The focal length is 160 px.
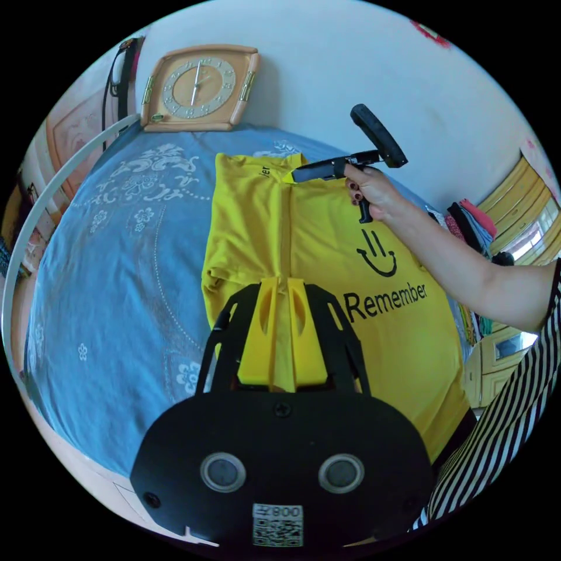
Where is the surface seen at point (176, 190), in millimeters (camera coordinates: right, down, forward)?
(-282, -250, 339)

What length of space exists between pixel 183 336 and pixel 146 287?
0.118m

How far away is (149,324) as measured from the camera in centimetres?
21.9

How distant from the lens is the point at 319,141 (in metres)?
0.767

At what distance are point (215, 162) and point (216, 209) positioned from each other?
0.222 meters

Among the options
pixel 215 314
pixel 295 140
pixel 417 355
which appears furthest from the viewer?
pixel 295 140

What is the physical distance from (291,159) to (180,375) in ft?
2.392

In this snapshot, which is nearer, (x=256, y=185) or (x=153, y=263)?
(x=153, y=263)

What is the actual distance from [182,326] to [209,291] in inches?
3.07

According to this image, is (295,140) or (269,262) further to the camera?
(295,140)

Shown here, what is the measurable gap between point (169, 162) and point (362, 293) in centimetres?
71.6

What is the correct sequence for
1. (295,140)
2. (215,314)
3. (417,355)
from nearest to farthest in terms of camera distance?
(215,314), (417,355), (295,140)

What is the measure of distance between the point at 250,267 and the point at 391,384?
430mm

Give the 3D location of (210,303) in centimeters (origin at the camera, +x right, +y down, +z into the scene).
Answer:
(-12.1, 3.2, 26.0)

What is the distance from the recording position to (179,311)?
0.808ft

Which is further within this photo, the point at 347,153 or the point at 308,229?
the point at 347,153

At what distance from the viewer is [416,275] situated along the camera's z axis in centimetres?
50.8

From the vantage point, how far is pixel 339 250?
41.0 cm

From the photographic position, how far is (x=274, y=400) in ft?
0.163

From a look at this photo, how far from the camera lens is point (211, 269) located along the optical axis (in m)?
0.261

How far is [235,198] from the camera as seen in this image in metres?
0.345

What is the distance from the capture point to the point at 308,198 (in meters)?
0.462

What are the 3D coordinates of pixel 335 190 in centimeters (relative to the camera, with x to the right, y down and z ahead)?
(19.9, -35.4, 53.6)
